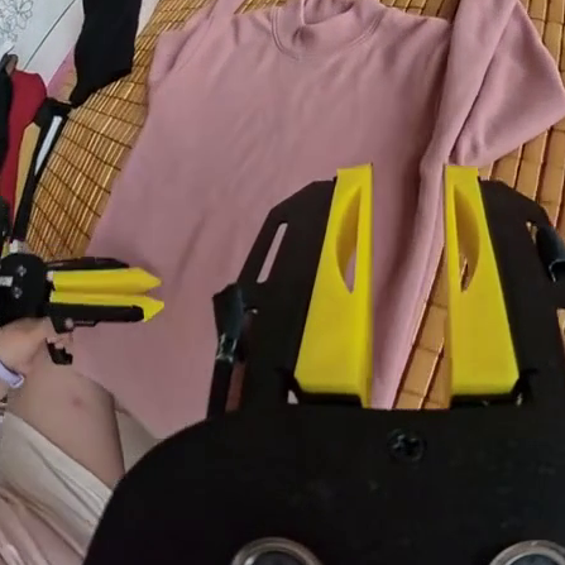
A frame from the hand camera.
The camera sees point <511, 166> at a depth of 12.5 in.
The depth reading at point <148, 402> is 20.5 in.
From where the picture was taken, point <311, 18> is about 18.6 in away.
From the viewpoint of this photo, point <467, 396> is 2.4 in away.
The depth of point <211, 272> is 19.0 in.
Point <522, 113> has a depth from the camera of 12.1 in.
